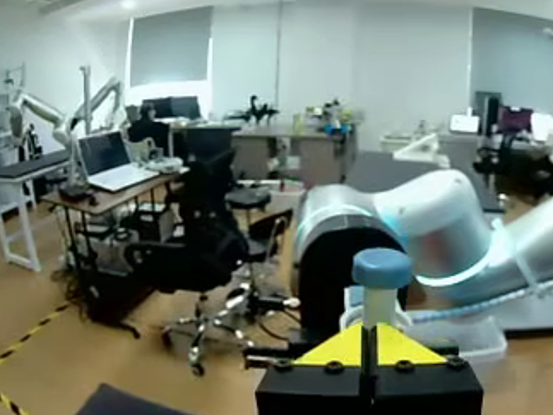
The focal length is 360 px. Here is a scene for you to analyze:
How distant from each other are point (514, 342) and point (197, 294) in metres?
1.836

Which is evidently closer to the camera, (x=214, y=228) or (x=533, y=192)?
(x=214, y=228)

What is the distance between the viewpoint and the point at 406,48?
13.866 ft

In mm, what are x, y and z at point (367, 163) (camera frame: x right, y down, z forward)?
(533, -258, 2091)

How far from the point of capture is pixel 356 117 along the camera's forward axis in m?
4.116

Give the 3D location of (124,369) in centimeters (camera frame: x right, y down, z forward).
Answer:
(-77.9, 76.5, 153.5)

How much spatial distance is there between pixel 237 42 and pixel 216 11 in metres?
0.637

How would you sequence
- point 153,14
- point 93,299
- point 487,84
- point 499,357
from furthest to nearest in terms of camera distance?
1. point 153,14
2. point 487,84
3. point 93,299
4. point 499,357

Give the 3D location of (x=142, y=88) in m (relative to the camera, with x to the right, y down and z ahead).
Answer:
(-2.309, -1.896, 5.559)

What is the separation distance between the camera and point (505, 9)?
3.596m

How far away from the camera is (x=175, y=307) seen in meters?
2.061

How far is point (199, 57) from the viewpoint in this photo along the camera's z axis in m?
5.143

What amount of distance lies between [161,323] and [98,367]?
1.573 feet

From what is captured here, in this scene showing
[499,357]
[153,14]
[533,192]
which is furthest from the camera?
[153,14]

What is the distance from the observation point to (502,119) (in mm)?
3885

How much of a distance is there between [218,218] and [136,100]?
4.901 m

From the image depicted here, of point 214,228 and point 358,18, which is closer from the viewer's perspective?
point 214,228

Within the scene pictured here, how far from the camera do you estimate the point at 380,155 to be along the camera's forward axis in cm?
242.3

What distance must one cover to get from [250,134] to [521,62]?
376.6 cm

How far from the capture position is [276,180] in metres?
3.604

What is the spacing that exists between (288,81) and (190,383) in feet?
13.572

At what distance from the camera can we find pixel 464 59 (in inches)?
159.55

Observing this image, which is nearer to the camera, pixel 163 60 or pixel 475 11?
pixel 475 11
